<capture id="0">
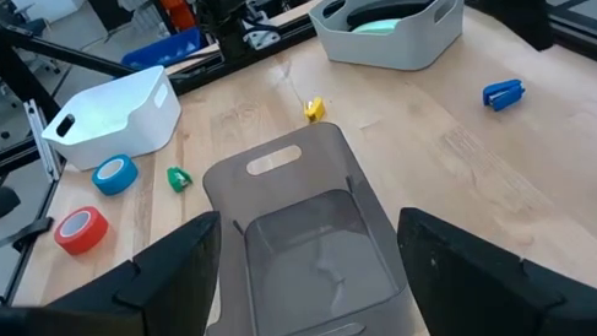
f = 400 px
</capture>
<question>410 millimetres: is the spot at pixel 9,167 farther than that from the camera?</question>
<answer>Yes</answer>
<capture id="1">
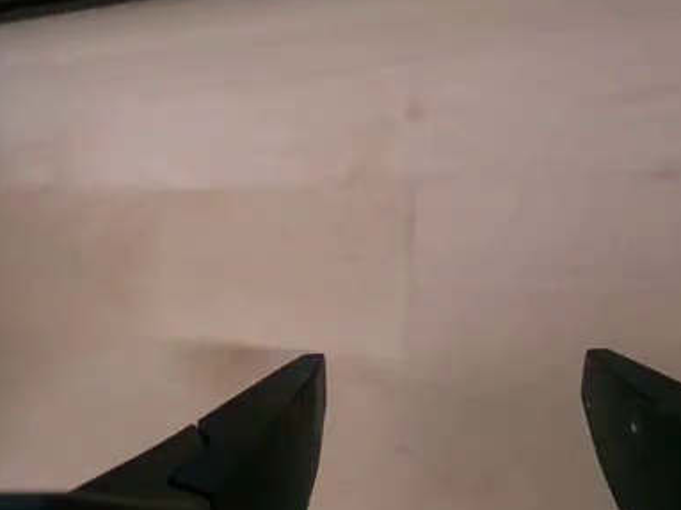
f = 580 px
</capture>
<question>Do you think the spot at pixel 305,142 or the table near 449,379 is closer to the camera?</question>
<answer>The table near 449,379</answer>
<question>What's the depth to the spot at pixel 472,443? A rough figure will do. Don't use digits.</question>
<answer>One hundred forty-two millimetres</answer>
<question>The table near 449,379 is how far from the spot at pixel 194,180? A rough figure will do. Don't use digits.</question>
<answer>One hundred two millimetres</answer>
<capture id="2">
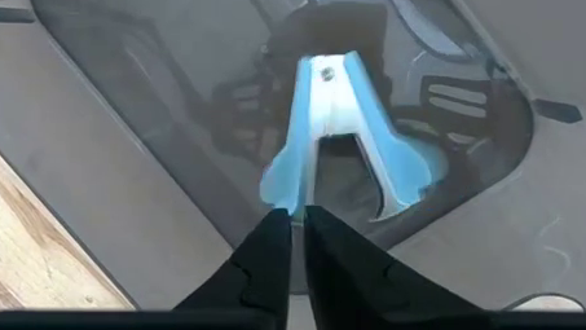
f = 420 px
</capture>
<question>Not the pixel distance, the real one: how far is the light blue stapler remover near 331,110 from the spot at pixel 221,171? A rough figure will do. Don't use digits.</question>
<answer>Sixty-three millimetres</answer>
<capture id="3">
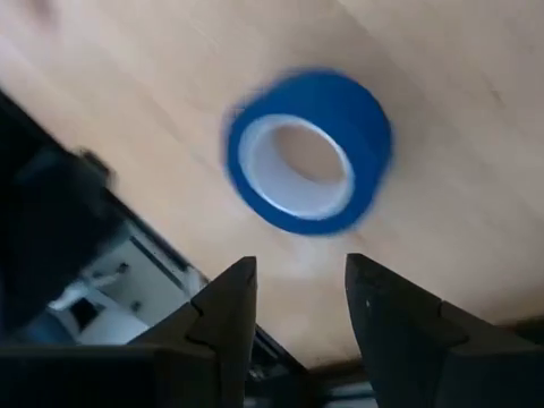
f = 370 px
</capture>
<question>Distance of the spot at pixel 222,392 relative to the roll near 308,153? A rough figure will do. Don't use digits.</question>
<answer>One hundred fourteen millimetres</answer>
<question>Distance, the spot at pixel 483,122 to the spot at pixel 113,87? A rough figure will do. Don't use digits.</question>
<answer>One hundred seventy-two millimetres</answer>
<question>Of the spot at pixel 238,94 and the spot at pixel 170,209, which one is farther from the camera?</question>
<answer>The spot at pixel 170,209</answer>
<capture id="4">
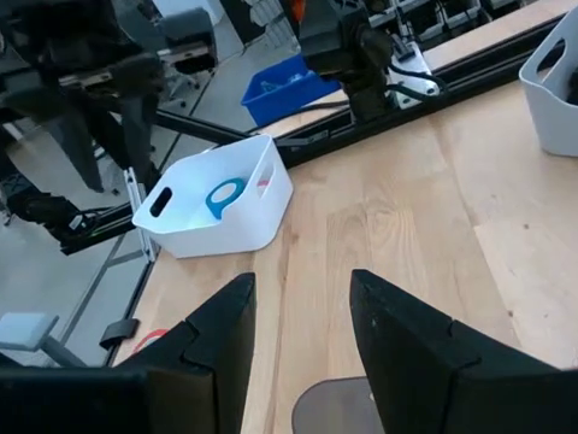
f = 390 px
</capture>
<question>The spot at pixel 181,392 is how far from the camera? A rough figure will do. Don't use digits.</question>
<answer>Forty-three millimetres</answer>
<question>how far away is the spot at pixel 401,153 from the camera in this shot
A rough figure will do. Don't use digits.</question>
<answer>Four hundred eighty-four millimetres</answer>
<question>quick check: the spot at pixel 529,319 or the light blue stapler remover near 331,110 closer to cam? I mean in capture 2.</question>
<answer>The spot at pixel 529,319</answer>
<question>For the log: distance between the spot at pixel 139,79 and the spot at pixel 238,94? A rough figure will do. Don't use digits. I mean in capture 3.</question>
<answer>Fifty-seven millimetres</answer>
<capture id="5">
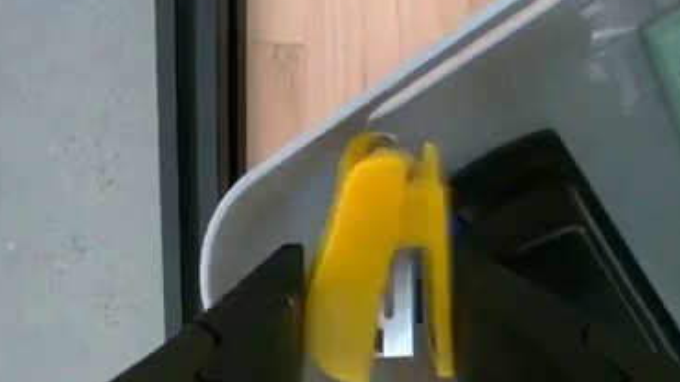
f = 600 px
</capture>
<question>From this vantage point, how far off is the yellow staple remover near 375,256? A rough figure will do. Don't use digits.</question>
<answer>Ninety-two millimetres</answer>
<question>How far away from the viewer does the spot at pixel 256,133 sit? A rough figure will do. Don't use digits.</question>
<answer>One hundred eighty-two millimetres</answer>
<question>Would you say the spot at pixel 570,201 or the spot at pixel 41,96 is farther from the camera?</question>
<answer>The spot at pixel 41,96</answer>
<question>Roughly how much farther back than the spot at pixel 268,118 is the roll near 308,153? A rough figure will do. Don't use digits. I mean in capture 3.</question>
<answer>Thirty-two millimetres</answer>
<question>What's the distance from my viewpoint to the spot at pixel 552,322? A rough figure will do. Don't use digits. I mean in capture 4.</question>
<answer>Two hundred seventy-three millimetres</answer>
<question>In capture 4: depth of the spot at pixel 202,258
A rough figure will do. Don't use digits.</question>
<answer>Five hundred twenty-four millimetres</answer>
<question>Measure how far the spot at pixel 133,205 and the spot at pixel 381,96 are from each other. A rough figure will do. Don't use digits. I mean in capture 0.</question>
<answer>Three hundred sixty millimetres</answer>
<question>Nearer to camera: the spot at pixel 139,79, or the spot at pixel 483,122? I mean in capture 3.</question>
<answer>The spot at pixel 483,122</answer>
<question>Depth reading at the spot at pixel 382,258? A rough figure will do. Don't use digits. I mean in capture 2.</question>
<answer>Seventy-seven millimetres</answer>
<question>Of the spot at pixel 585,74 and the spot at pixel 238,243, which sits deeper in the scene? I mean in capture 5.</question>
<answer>The spot at pixel 585,74</answer>
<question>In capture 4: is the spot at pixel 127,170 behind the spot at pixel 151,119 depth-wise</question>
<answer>Yes</answer>
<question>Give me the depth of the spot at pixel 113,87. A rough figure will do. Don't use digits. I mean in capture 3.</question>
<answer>One hundred ninety-three millimetres</answer>
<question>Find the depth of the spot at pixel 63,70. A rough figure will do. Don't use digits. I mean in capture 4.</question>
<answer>Two hundred forty-nine millimetres</answer>
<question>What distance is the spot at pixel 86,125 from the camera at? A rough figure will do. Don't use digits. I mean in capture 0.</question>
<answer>Six hundred sixty millimetres</answer>
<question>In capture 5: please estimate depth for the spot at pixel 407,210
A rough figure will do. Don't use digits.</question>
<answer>Ninety-four millimetres</answer>
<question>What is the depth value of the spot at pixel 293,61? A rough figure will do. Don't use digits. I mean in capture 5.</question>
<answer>One hundred seventy-four millimetres</answer>
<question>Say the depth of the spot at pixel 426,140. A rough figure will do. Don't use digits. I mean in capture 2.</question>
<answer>One hundred fifty-four millimetres</answer>
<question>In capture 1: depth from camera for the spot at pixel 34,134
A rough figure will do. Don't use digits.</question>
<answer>Two hundred twenty-five millimetres</answer>
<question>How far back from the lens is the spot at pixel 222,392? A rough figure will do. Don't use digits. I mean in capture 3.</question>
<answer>Sixty-two millimetres</answer>
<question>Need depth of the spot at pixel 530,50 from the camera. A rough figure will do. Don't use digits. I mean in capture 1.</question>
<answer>One hundred forty-six millimetres</answer>
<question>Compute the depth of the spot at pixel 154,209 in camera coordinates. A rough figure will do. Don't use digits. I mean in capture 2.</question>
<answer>One hundred seventy-four millimetres</answer>
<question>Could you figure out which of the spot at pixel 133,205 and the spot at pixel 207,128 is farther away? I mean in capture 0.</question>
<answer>The spot at pixel 207,128</answer>
